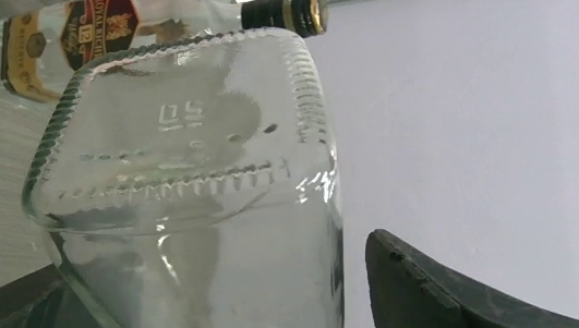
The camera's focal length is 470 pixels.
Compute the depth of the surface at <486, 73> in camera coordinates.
It's 73.8 centimetres away.
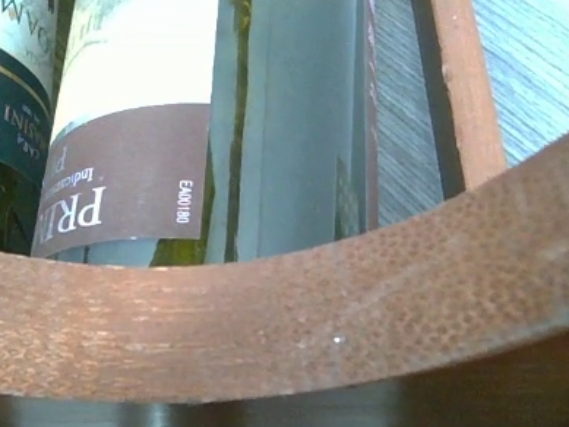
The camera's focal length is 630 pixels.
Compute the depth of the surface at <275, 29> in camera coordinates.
It's 12.3 centimetres away.
